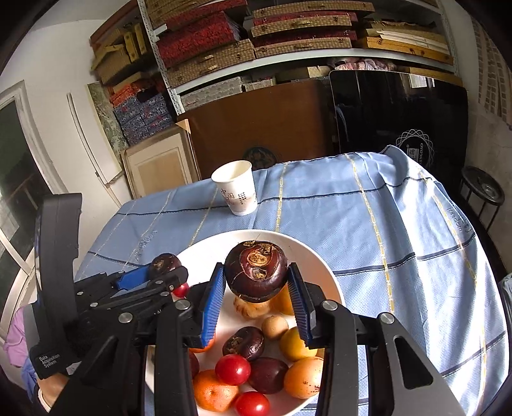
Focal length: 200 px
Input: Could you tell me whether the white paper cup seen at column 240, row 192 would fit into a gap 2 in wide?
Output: No.
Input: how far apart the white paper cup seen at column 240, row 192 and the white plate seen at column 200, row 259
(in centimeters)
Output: It comes to 13.1 cm.
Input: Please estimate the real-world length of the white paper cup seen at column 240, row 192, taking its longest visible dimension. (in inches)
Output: Looks like 4.0 in.
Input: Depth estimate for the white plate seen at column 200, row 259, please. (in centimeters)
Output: Depth: 27.8 cm.
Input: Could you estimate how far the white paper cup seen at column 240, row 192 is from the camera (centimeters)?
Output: Close to 33.4 cm.
